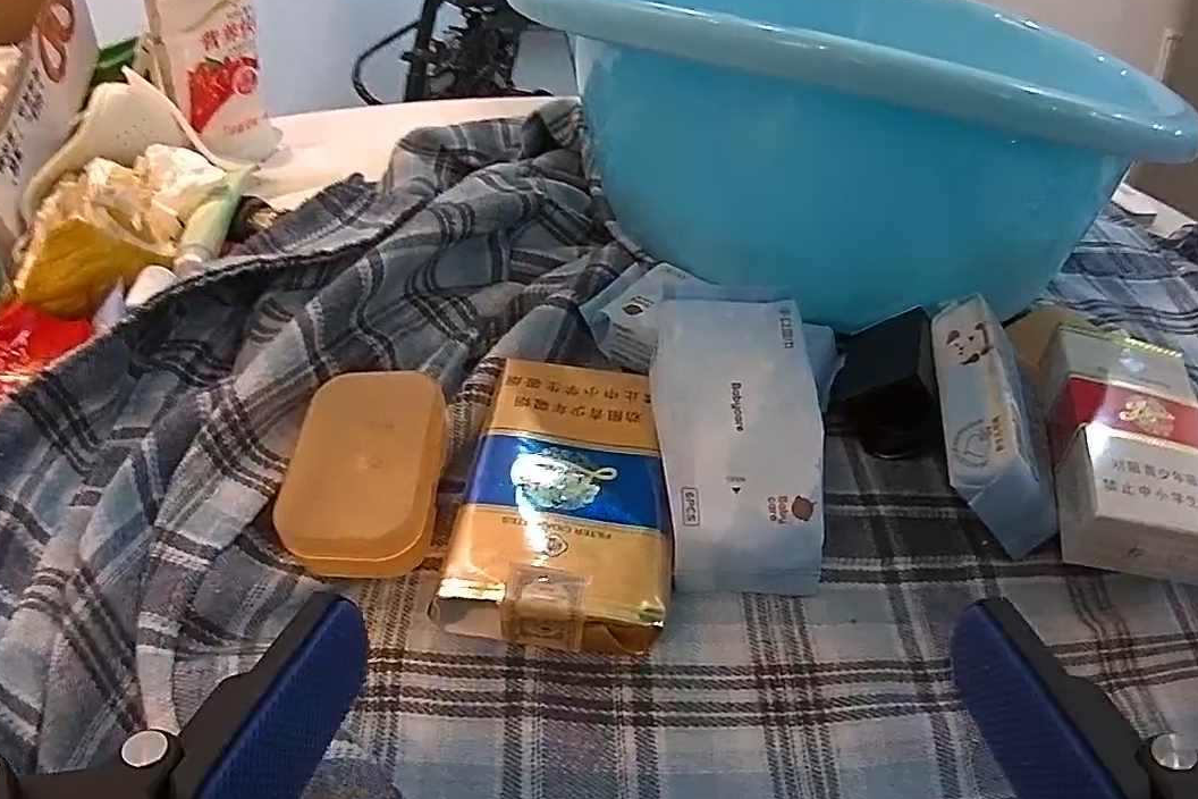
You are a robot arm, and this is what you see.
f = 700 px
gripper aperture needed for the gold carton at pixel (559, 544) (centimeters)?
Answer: 5.2 cm.
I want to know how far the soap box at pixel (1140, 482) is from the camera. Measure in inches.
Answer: 6.3 in.
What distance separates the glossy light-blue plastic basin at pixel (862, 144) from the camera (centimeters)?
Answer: 18.1 cm.
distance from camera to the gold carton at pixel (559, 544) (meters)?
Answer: 0.167 m.
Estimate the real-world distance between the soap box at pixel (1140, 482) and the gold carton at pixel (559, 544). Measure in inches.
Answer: 6.3 in.
